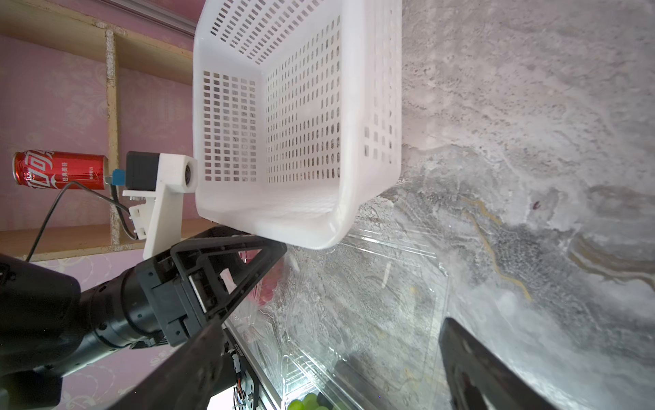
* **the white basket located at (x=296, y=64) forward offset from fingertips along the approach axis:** 31 centimeters.
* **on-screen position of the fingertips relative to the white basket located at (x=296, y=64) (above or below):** Below.
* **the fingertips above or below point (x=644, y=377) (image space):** Above.
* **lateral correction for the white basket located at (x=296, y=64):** Left.
